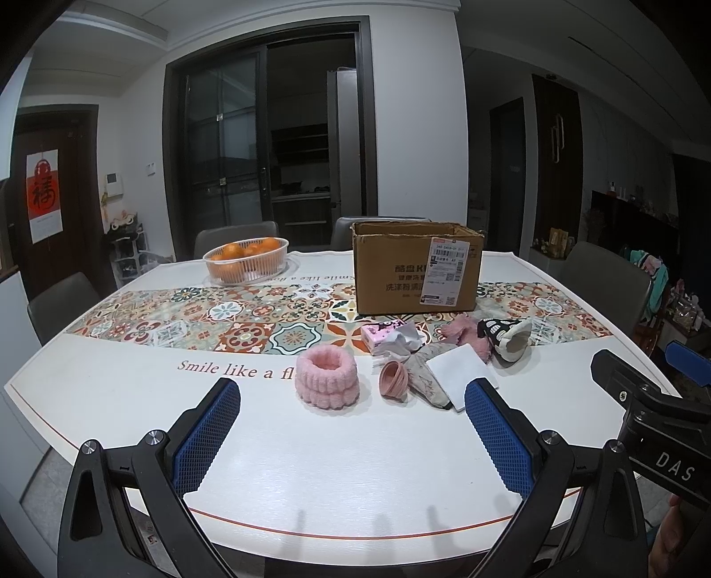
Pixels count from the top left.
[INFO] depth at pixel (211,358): 39.1 centimeters
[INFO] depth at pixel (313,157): 339.6 centimeters
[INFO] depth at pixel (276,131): 313.0 centimeters
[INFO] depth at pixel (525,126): 201.9 centimeters
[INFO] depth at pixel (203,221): 179.9 centimeters
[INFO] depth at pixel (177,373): 35.2 centimeters
